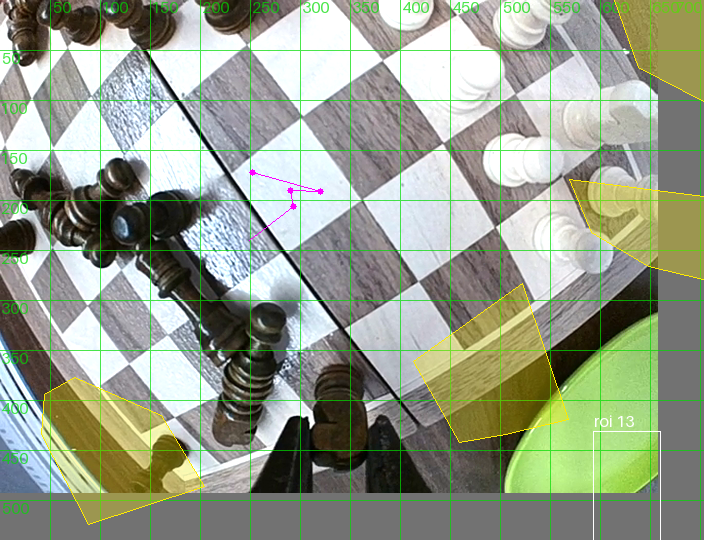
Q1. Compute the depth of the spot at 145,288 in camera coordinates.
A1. 11.6 cm.

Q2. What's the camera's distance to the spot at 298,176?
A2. 10.2 cm from the camera.

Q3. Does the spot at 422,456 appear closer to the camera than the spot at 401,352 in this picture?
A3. No

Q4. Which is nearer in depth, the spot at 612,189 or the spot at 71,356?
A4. Going with the spot at 612,189.

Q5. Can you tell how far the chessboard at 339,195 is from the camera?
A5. It's 10.2 cm away.

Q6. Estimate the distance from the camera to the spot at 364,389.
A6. 11.2 cm, roughly.

